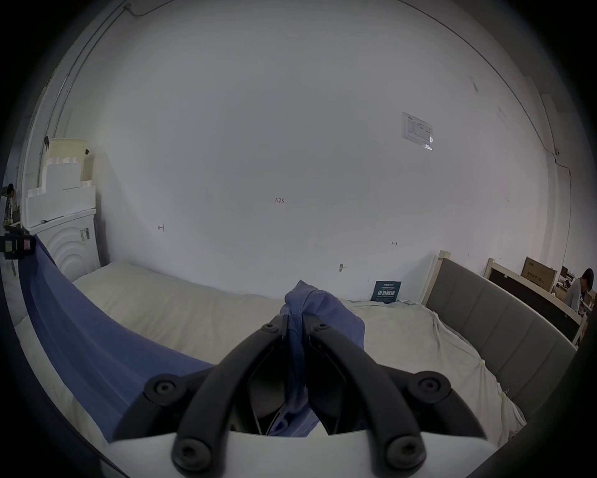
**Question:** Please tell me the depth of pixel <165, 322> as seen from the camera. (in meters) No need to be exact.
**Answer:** About 0.49 meters.

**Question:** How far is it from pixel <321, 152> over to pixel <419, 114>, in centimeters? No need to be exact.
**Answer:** approx 65 centimeters

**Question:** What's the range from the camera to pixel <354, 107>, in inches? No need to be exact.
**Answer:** Its depth is about 26 inches.

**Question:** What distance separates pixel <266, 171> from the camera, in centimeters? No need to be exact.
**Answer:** Roughly 73 centimeters from the viewpoint.

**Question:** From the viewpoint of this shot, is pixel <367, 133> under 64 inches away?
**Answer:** Yes

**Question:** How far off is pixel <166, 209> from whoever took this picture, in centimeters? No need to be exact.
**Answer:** Looks like 75 centimeters.

